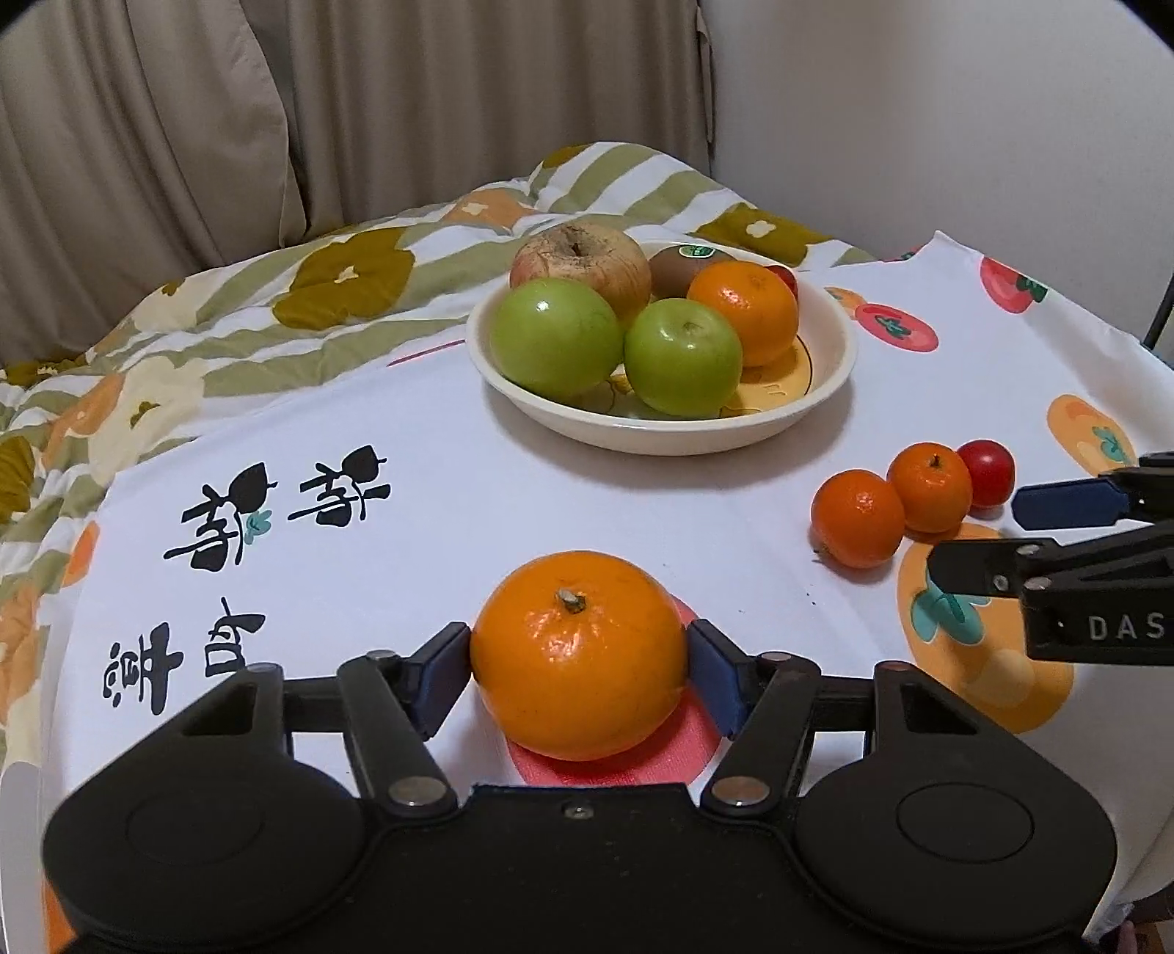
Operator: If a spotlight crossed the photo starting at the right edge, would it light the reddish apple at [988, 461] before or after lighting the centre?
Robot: before
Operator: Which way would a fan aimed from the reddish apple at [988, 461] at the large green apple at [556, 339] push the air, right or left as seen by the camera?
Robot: left
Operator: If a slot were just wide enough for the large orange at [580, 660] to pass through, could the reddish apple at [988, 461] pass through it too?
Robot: yes
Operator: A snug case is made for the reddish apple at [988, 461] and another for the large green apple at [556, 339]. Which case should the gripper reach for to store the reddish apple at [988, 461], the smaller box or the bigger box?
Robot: the smaller box
